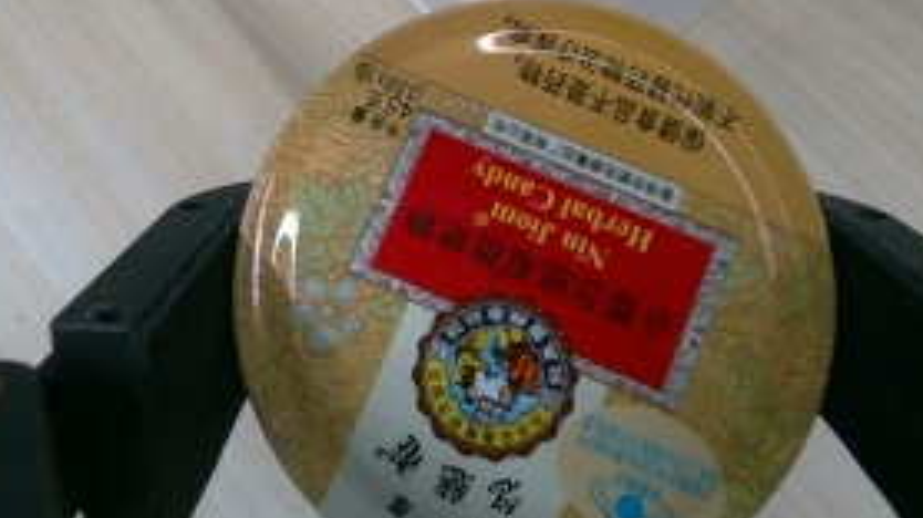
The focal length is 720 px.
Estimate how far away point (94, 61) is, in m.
0.216
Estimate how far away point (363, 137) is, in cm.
8.0
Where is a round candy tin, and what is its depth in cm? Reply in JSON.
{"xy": [539, 280], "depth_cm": 7.8}
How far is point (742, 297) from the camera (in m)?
0.078
